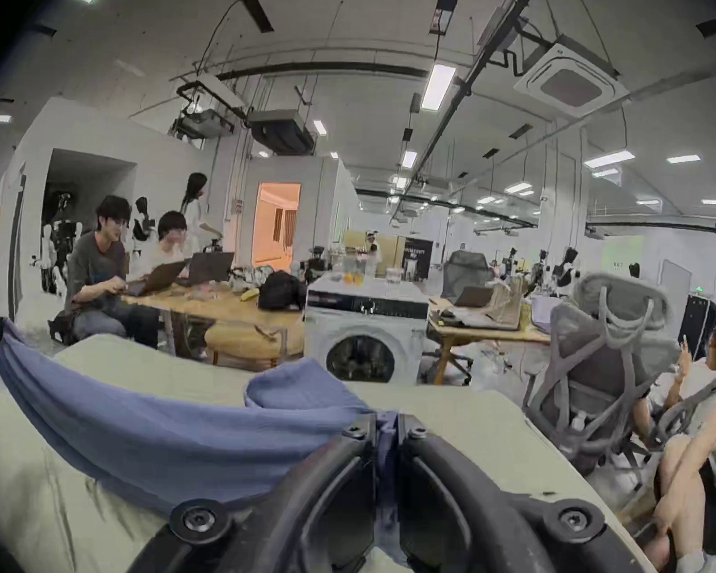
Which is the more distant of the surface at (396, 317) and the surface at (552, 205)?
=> surface at (552, 205)
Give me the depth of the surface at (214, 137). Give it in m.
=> 4.91
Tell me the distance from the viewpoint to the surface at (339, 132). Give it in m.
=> 7.04
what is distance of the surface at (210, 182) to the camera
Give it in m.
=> 5.17
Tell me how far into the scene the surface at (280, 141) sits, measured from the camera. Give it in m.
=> 4.88
